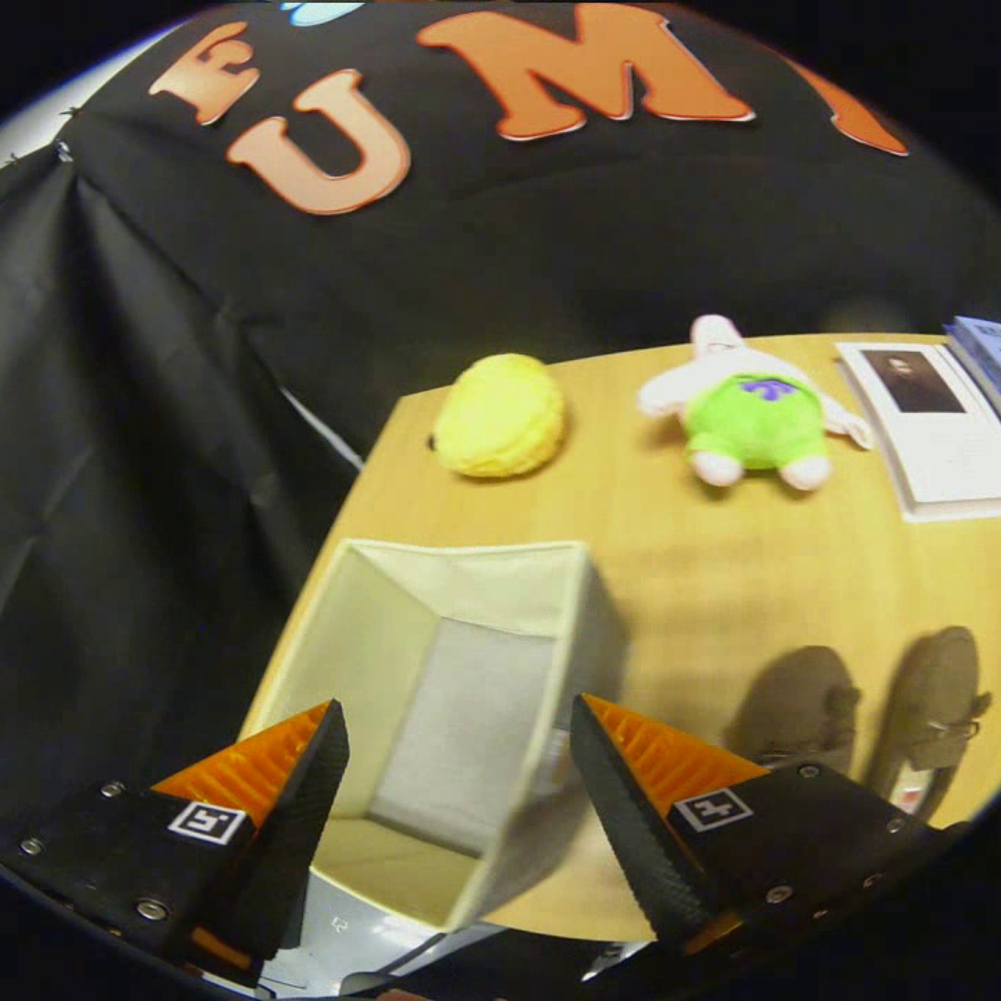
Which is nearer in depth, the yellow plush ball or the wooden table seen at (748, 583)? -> The wooden table
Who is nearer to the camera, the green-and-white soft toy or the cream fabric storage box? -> The green-and-white soft toy
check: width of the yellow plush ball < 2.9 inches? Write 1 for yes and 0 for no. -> 0
